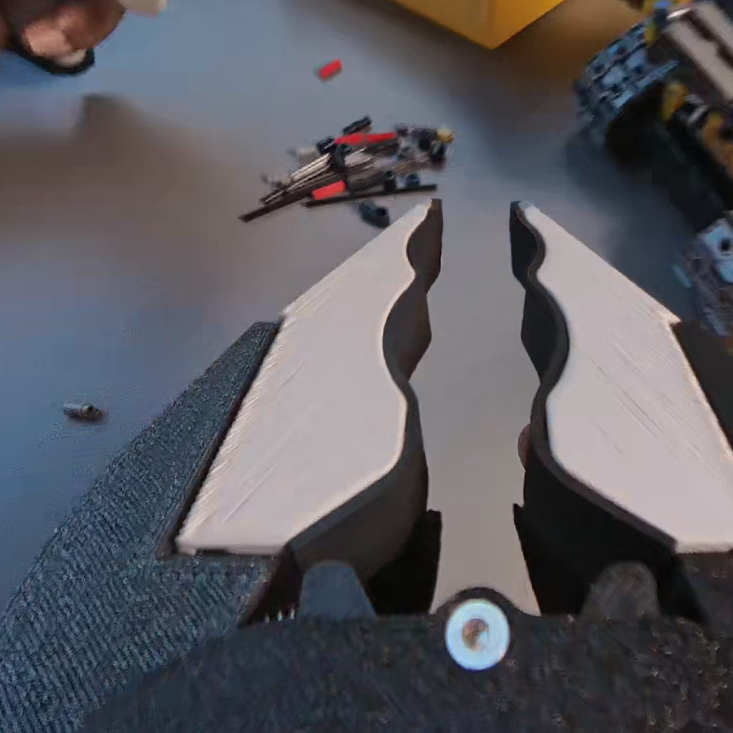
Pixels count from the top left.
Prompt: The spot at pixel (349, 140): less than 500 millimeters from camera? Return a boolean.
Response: True

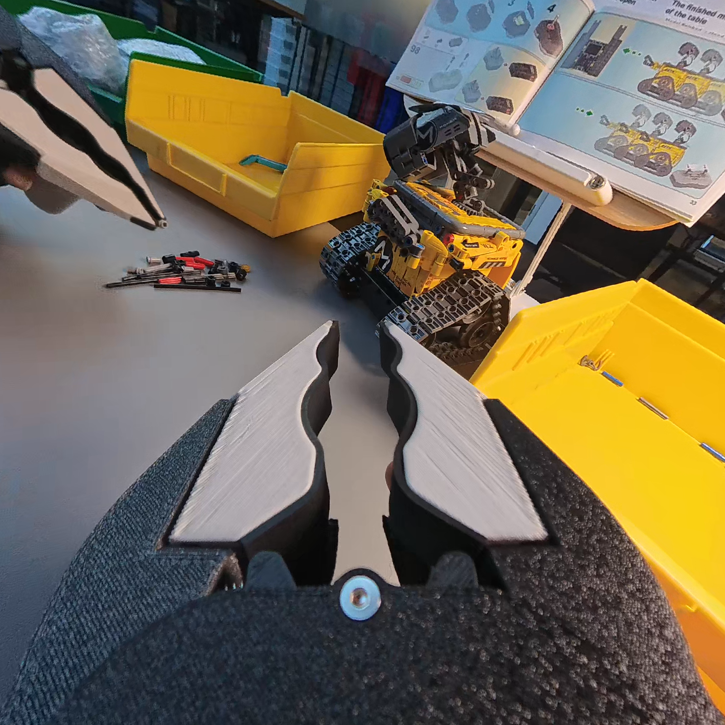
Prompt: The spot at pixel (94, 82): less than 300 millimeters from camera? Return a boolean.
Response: False

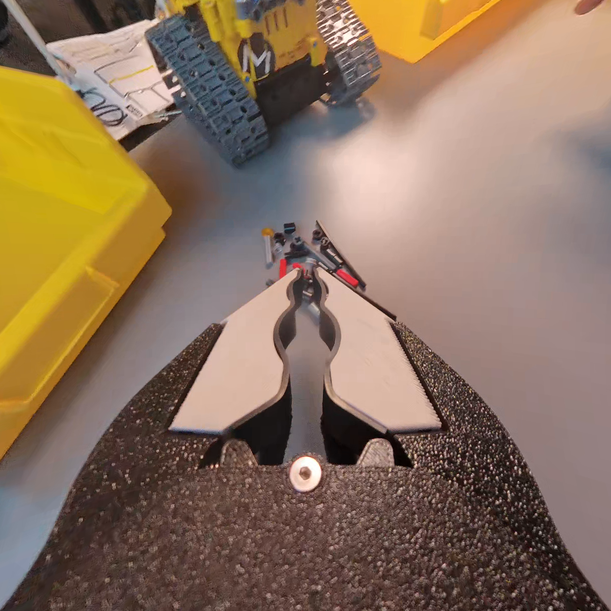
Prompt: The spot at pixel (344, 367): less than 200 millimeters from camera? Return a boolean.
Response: True

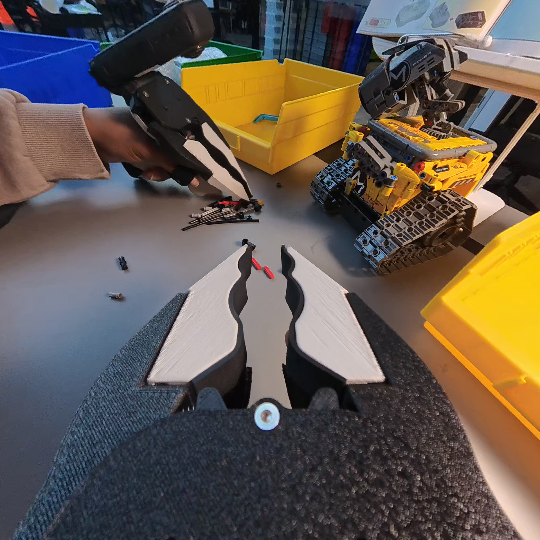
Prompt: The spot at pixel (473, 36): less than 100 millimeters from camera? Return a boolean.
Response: False

